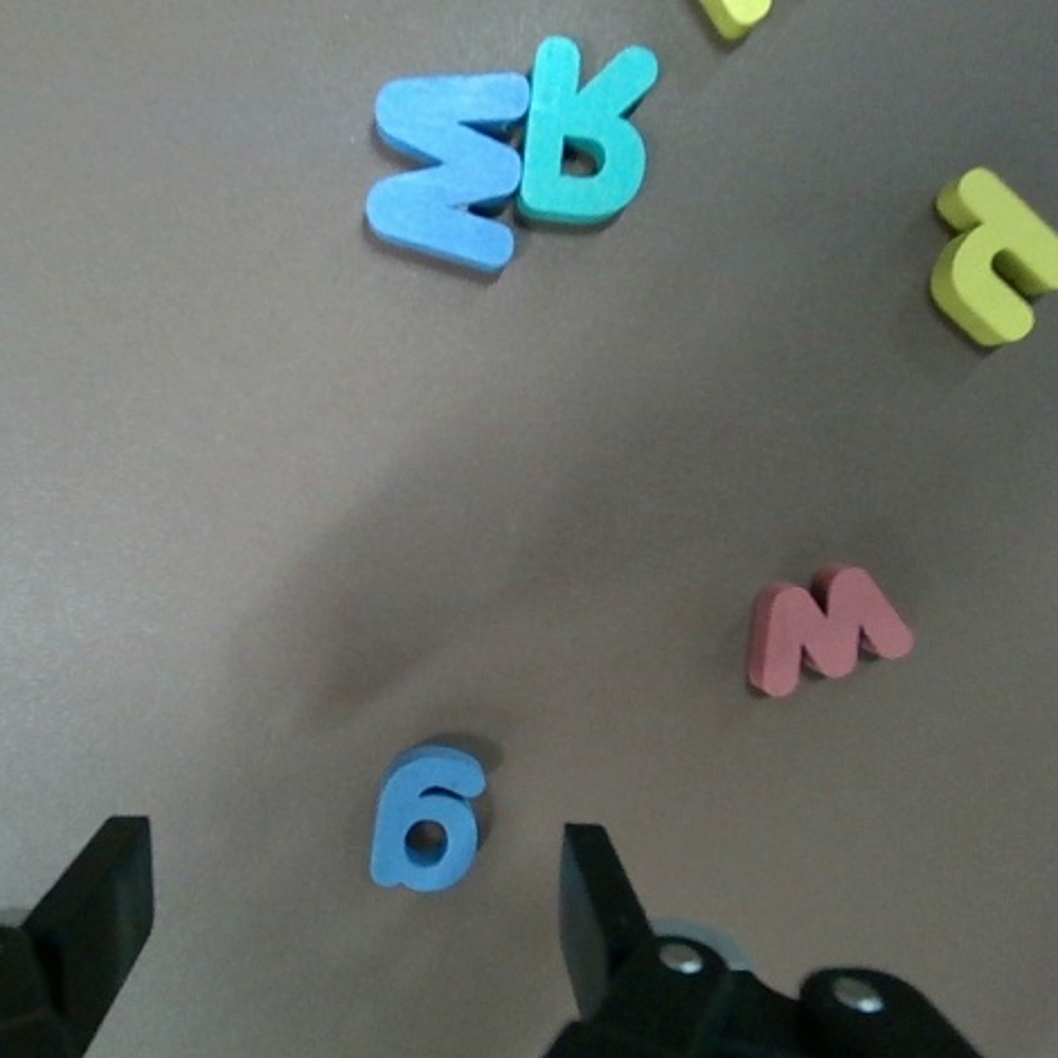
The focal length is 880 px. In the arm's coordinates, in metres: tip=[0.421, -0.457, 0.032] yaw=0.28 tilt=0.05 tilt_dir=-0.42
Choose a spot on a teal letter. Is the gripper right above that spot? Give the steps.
Teal letter: at (586, 122)
Where the gripper would land: (359, 793)
Error right in the picture ~ 0.051 m
Error up in the picture ~ 0.147 m
Picture right, in the arm's axes = (cos(yaw), sin(yaw)) = (cos(0.28), sin(0.28)) = (0.961, 0.276)
Picture up, in the arm's axes = (-sin(yaw), cos(yaw)) = (-0.276, 0.961)
Move = error right * picture right + error up * picture up = 0.051 * (0.961, 0.276) + 0.147 * (-0.276, 0.961) = (0.008, 0.155) m
Goal = tip + move = (0.421, -0.457) + (0.008, 0.155) = (0.429, -0.302) m
Distance to move = sqrt(0.008**2 + 0.155**2) = 0.155 m
Lined up (within 0.02 m)? 0.155 >= 0.02, so no
